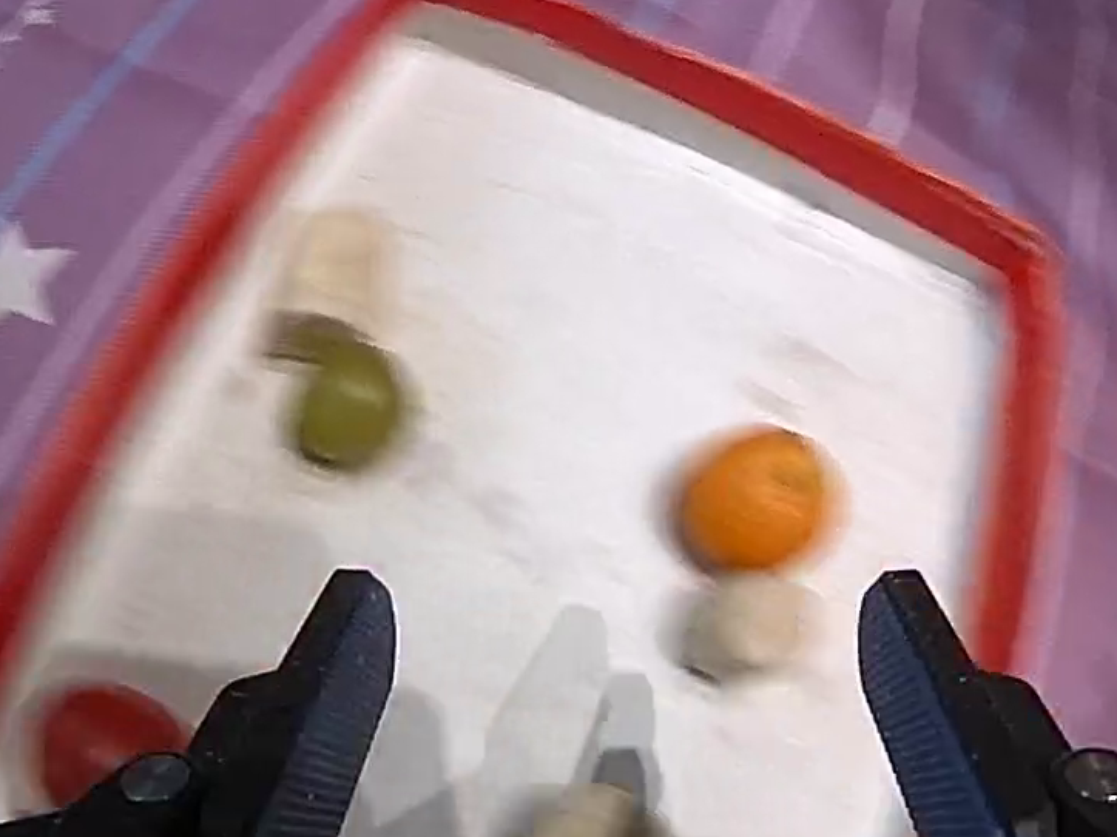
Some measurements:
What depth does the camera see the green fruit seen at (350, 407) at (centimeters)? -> Roughly 19.2 centimetres
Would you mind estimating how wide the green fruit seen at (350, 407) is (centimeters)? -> Roughly 2.2 centimetres
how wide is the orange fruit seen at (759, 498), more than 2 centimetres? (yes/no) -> Yes
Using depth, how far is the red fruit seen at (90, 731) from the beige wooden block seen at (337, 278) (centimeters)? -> Roughly 10.7 centimetres
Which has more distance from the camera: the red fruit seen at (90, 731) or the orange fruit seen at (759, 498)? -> The orange fruit
